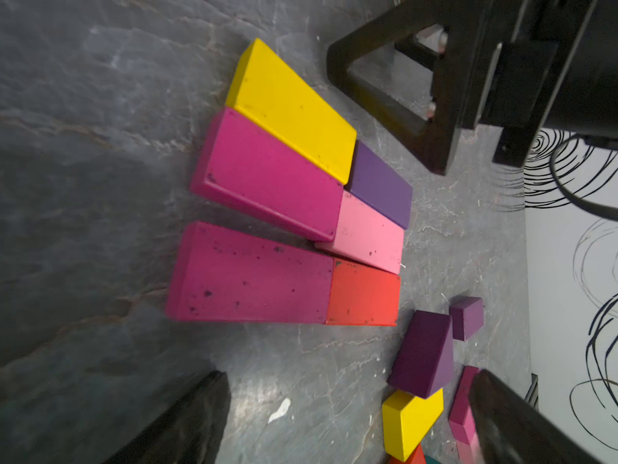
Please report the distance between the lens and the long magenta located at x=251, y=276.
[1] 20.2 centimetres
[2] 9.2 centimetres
2
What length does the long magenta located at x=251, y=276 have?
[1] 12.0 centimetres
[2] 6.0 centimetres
2
